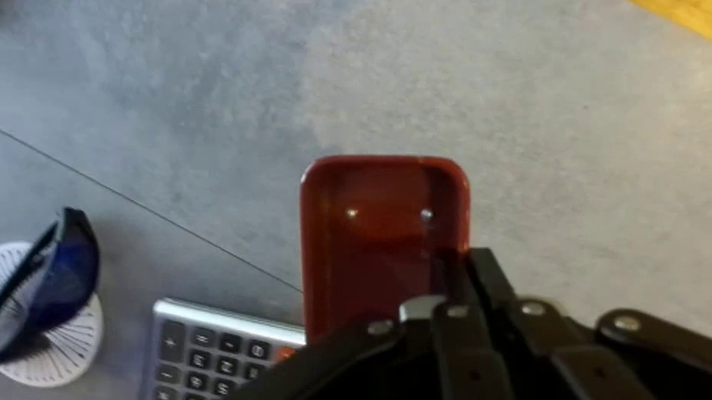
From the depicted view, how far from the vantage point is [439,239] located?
172 millimetres

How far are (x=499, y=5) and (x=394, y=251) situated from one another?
0.595ft

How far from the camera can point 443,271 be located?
15.2 centimetres

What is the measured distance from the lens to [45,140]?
36.6 cm

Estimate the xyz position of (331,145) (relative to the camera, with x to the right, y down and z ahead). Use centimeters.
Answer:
(-1.4, -3.2, 32.8)

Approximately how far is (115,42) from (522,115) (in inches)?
9.50

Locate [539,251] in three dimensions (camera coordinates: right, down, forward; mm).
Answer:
(103, 29, 313)

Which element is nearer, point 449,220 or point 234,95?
point 449,220

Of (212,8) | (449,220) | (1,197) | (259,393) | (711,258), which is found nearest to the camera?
(259,393)

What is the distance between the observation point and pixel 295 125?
33.0 cm

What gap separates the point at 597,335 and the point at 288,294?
25.1 centimetres

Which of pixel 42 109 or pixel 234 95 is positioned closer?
pixel 234 95

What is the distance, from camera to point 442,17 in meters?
0.304

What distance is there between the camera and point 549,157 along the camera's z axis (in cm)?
30.4

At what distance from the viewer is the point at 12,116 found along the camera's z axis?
1.207 ft

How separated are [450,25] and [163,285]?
9.37 inches

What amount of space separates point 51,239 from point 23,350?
7.4 centimetres

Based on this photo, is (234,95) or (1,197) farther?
(1,197)

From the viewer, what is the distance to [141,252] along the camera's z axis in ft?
1.201

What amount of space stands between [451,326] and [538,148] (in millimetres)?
209

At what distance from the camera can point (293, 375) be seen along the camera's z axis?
0.104m

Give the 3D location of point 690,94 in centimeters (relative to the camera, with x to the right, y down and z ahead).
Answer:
(16.8, -5.3, 28.5)

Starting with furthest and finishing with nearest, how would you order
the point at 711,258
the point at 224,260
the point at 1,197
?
the point at 1,197 → the point at 224,260 → the point at 711,258
